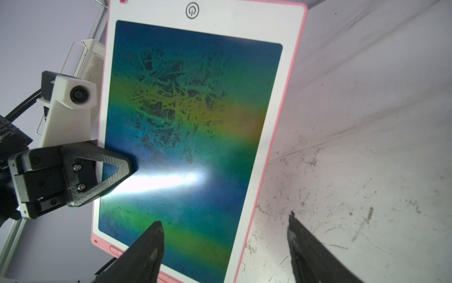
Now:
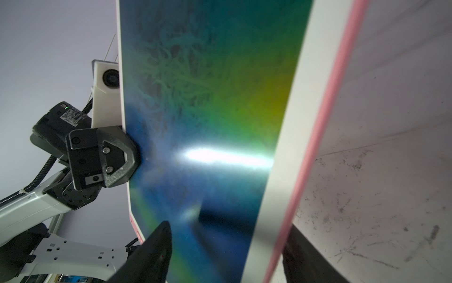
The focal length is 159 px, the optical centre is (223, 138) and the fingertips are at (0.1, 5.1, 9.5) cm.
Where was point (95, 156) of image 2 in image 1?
[56, 176]
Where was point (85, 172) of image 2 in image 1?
[43, 196]
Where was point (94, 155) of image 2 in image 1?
[54, 175]
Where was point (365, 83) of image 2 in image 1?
[314, 90]
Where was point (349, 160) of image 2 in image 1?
[306, 158]
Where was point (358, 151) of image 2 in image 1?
[313, 150]
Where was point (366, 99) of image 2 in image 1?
[316, 103]
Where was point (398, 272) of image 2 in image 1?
[347, 252]
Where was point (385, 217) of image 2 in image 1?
[336, 205]
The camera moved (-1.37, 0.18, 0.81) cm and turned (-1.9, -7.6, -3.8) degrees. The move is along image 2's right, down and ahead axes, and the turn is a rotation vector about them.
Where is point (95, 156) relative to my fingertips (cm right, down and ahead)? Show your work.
Same point in image 1: (56, 176)
Lens distortion: small
Corrected for the turn = (56, 176) rotated by (1.9, 7.6, 3.8) degrees = (94, 157)
Parallax in x = 94 - 95 = -1 px, too small to triangulate
Estimated depth: about 20.2 cm
Right of the camera: about -16.3 cm
Down from the camera: about 2.1 cm
Offset = (right, down, depth) - fingertips = (-16.3, 2.1, 20.2) - (0.1, 5.1, 9.5) = (-16.4, -3.0, 10.7) cm
Would the fingertips close on that exact spot? no
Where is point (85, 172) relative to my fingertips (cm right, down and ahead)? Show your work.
Same point in image 1: (43, 196)
Lens distortion: small
Corrected for the turn = (43, 196) rotated by (1.9, 7.6, 3.8) degrees = (84, 174)
Parallax in y = 174 - 172 = 2 px, too small to triangulate
Estimated depth: about 19.9 cm
Right of the camera: about -17.3 cm
Down from the camera: about 4.0 cm
Offset = (right, down, depth) - fingertips = (-17.3, 4.0, 19.9) - (0.1, 5.1, 9.5) = (-17.4, -1.1, 10.4) cm
Would the fingertips close on that exact spot? no
